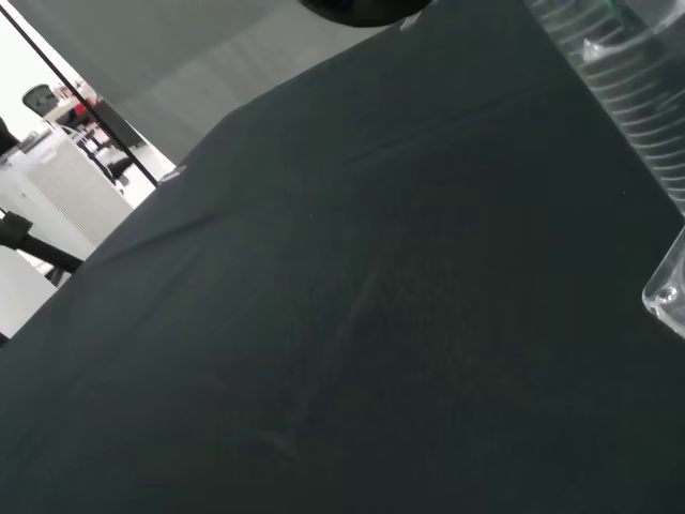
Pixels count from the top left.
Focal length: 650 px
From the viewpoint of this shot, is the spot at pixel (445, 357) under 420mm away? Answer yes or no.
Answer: Yes.
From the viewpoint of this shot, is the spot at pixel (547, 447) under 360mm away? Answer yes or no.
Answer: Yes.
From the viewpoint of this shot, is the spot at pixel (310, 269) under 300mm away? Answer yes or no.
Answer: No.
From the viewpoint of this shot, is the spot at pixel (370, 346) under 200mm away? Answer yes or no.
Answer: No.
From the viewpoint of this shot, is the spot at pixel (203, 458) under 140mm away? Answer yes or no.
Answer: No.
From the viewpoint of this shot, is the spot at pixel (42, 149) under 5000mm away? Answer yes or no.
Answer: Yes.
